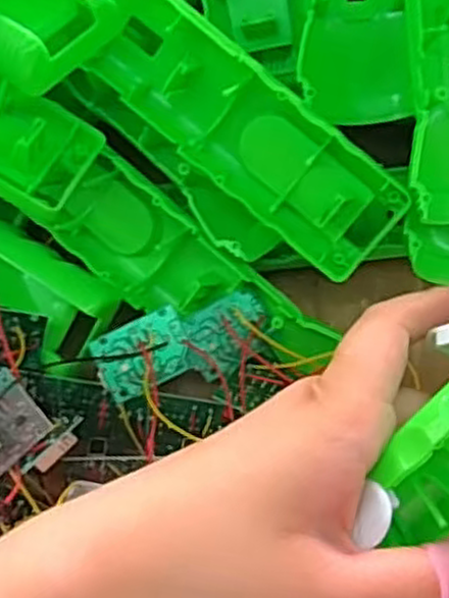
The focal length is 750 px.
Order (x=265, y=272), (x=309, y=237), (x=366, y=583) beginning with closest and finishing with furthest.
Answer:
(x=366, y=583) < (x=309, y=237) < (x=265, y=272)

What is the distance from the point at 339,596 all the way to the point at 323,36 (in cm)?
20.3

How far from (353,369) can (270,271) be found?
126mm

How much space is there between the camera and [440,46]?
0.876ft

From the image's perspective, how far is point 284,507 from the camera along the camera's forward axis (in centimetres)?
18.3

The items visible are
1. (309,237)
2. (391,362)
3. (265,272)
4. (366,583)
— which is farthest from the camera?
(265,272)

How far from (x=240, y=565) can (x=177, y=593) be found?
17 mm

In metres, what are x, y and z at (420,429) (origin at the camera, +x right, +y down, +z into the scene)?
(0.052, 0.035, 0.195)

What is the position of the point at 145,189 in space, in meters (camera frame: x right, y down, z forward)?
(-0.029, -0.040, 0.289)

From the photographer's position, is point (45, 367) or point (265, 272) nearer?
point (45, 367)

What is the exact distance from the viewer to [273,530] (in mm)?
181

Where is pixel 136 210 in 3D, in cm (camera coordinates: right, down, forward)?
(-3.4, -3.4, 29.9)

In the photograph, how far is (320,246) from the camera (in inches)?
11.01

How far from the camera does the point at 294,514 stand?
0.600 ft

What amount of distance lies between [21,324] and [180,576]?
12.8 centimetres

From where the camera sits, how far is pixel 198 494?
0.622 feet

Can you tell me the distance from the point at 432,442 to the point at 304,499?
0.04 m

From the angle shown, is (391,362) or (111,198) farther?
(111,198)

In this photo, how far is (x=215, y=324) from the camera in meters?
0.29

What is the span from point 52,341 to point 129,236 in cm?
5.1

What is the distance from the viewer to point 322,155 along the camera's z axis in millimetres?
273

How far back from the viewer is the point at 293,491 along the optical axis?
184 mm

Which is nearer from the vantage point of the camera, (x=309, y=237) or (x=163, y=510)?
(x=163, y=510)
